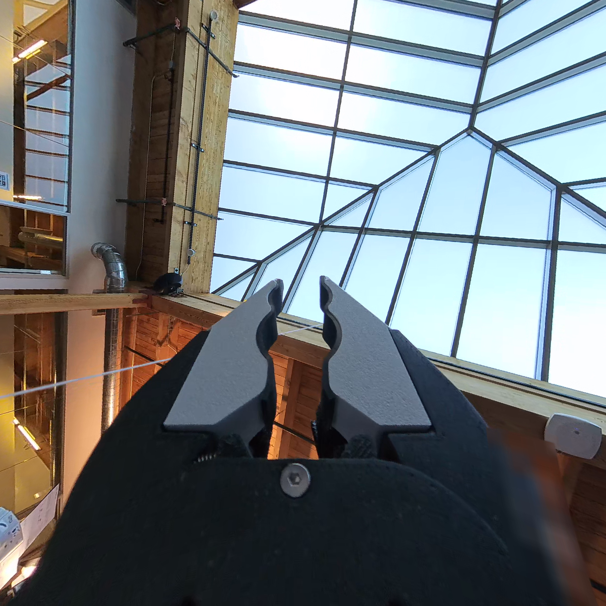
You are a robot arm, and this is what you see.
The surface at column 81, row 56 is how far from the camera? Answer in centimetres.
362.3

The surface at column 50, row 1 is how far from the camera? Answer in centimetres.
334.2

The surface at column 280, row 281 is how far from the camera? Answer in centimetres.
13.4

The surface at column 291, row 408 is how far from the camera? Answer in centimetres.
323.1

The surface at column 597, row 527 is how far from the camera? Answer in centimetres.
203.7

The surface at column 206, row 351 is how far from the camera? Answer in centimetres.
8.6

